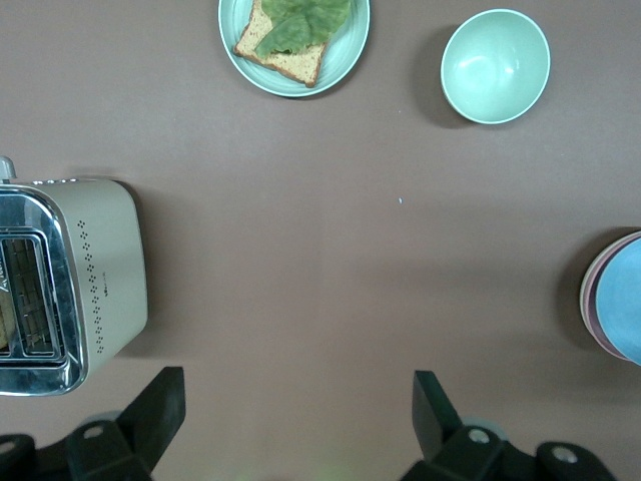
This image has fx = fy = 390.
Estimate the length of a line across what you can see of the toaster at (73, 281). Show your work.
Physical span ≈ 26.1 cm
Edge pixels: (73, 178), (73, 389)
Apparent span = 389 − 178 = 211 px
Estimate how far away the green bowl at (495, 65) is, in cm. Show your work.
Physical span ≈ 13.7 cm
Edge pixels: (449, 43), (542, 90)
Apparent span = √((542 − 449)² + (90 − 43)²) = 104 px
Depth = focal length × physical span / apparent span = 390 × 13.7 / 104 = 51.4 cm
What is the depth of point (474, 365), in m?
0.620
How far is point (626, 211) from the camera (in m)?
0.566
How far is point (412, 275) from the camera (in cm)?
59.4
